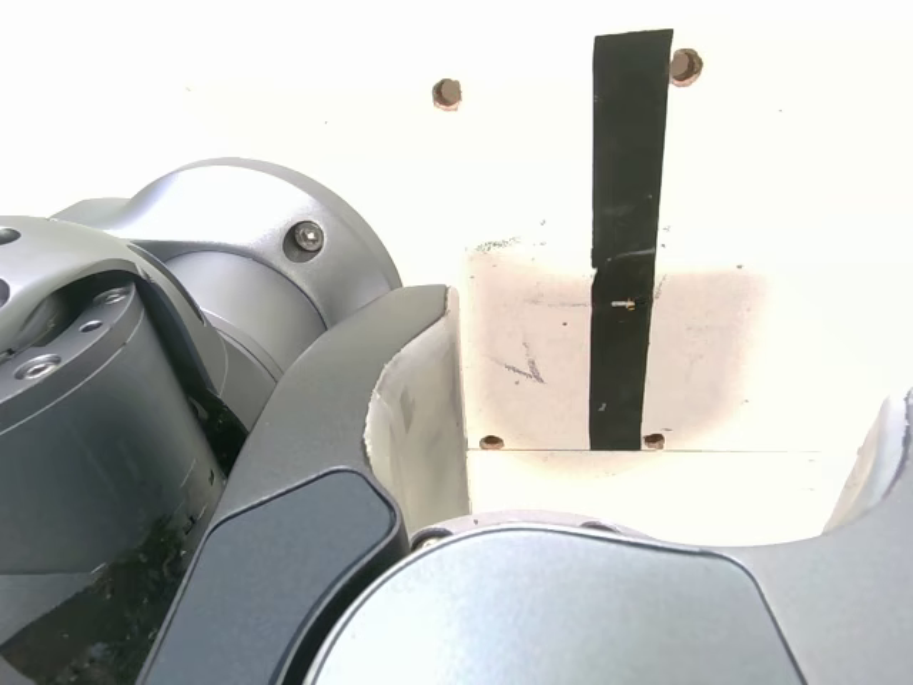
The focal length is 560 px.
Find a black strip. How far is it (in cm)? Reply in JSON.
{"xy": [629, 60], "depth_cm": 14.8}
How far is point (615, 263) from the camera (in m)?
0.18
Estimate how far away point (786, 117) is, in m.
0.15
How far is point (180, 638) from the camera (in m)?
0.06
